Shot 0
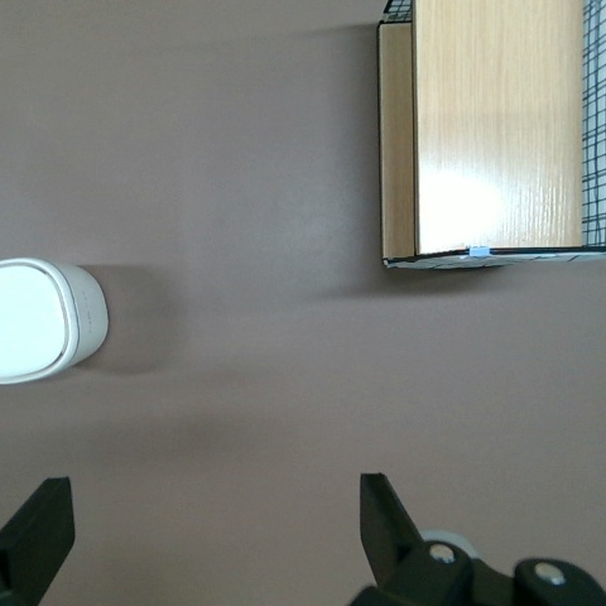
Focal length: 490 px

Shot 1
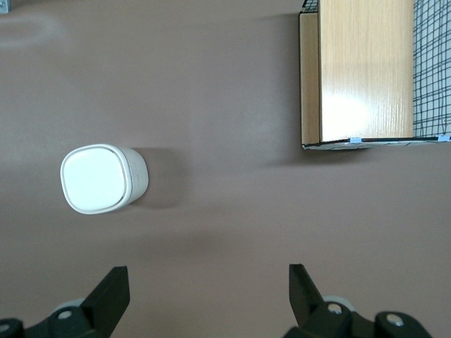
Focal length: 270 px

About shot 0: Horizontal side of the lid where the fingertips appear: right
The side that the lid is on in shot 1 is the left.
